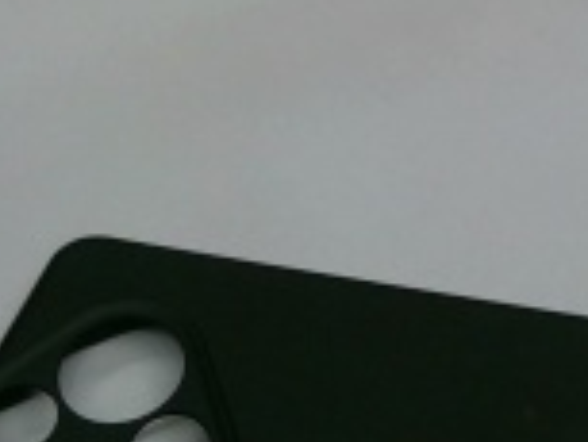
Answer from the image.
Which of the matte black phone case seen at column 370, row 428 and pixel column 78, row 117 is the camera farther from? The farther one is pixel column 78, row 117.
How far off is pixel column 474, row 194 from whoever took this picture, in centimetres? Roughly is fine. Roughly 26 cm from the viewpoint.
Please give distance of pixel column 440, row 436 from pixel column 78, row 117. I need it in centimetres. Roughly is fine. It's about 16 cm.
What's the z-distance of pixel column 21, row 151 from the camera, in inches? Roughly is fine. The depth is 11 in.
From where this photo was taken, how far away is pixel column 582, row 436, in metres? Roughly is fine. Estimated at 0.19 m.
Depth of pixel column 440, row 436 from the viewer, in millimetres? Roughly 188 mm.
